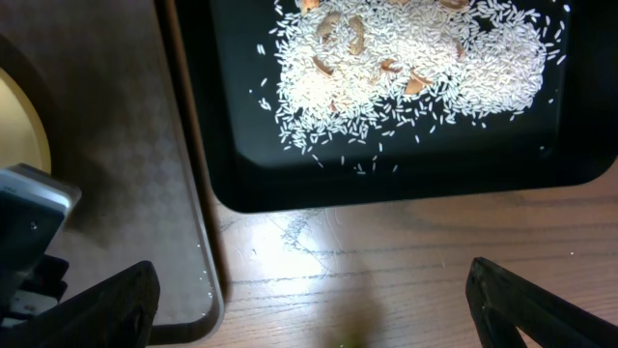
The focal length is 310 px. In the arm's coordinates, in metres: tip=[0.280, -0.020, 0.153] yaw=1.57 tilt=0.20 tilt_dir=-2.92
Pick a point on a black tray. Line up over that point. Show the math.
Black tray: pixel (547, 150)
Where the gripper would land: (316, 168)
Gap right in the image ≈ 0.179 m
Gap up in the image ≈ 0.018 m
Image right, in the arm's axes = (cos(yaw), sin(yaw)) = (cos(1.57), sin(1.57)) = (0.001, 1.000)
Image up, in the arm's axes = (-sin(yaw), cos(yaw)) = (-1.000, 0.001)
Move = gap right * image right + gap up * image up = 0.179 * (0.001, 1.000) + 0.018 * (-1.000, 0.001) = (-0.018, 0.179) m
Goal = tip + move = (0.280, -0.020) + (-0.018, 0.179) = (0.262, 0.159) m
Length of the move = sqrt((-0.018)^2 + 0.179^2) = 0.180 m
Already lined up (within 0.02 m)? 0.180 >= 0.02, so no
